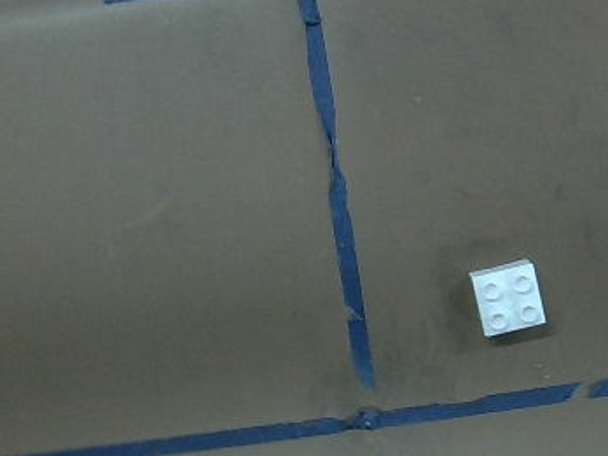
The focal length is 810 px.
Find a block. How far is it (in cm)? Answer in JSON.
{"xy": [507, 289], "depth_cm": 41.1}
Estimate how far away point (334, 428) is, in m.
0.441
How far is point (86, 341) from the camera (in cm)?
43.6
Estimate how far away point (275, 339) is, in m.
0.435
